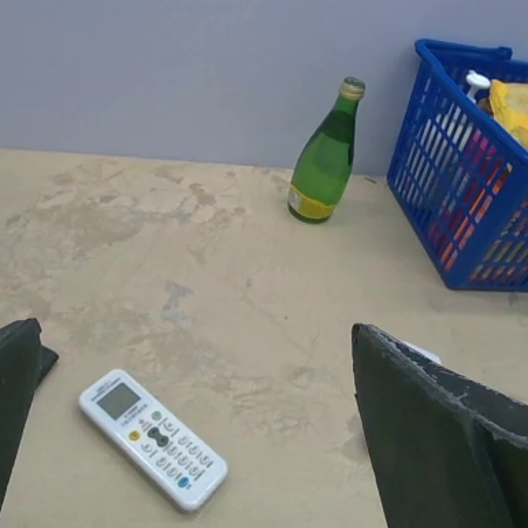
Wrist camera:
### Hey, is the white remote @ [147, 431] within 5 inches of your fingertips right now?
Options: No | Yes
No

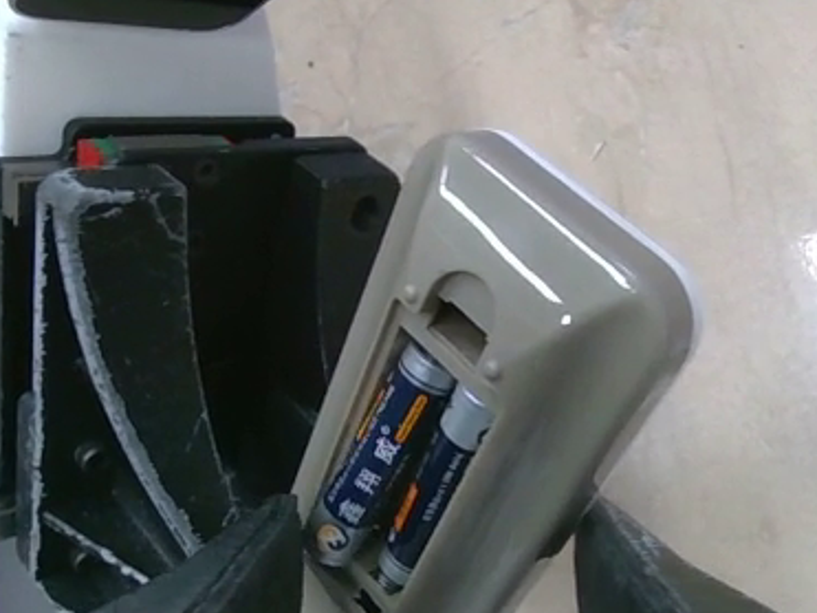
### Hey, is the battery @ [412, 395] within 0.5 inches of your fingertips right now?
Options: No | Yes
No

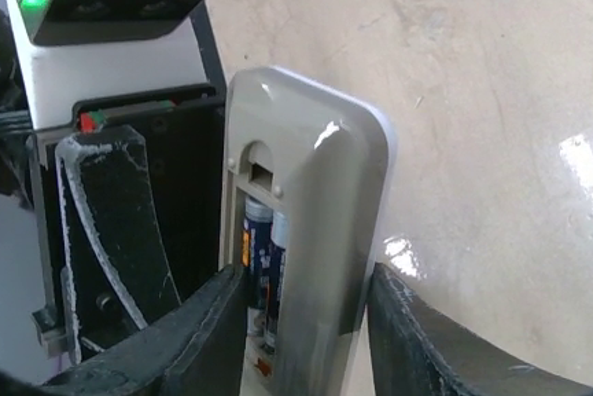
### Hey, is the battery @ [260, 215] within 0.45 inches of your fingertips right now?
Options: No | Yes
No

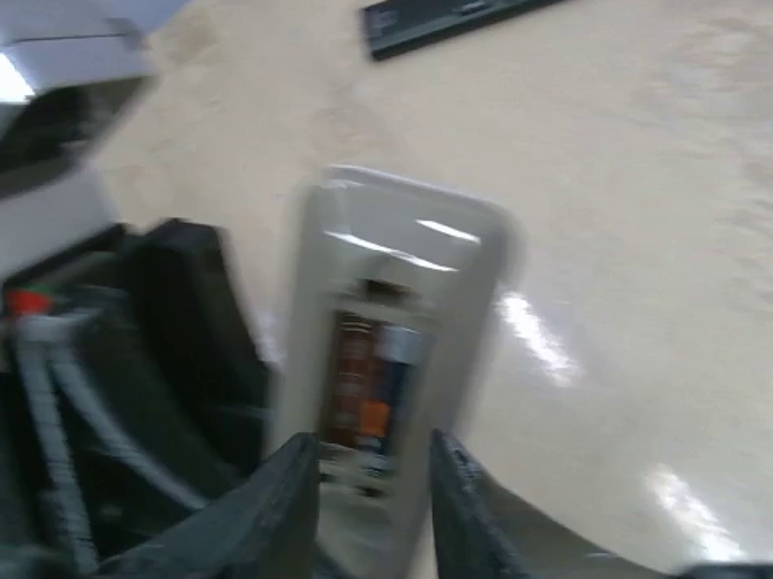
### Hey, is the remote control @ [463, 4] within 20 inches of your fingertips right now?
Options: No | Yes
Yes

